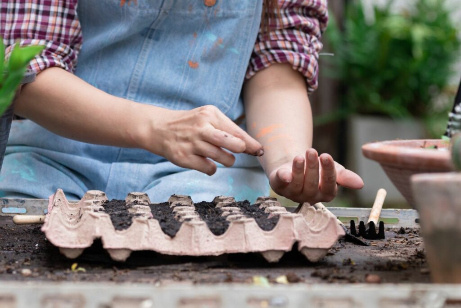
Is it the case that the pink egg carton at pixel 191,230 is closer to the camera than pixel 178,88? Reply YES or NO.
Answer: YES.
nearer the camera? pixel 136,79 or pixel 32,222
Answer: Pixel 32,222.
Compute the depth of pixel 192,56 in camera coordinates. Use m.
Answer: About 1.3 m.
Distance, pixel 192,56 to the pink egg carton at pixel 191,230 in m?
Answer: About 0.5 m.
